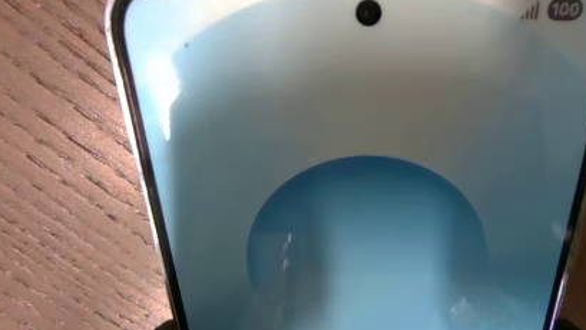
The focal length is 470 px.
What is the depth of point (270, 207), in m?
0.075
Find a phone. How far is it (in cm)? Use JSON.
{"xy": [364, 104], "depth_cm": 6.8}
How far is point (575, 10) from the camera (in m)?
0.063
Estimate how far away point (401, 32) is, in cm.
6.3
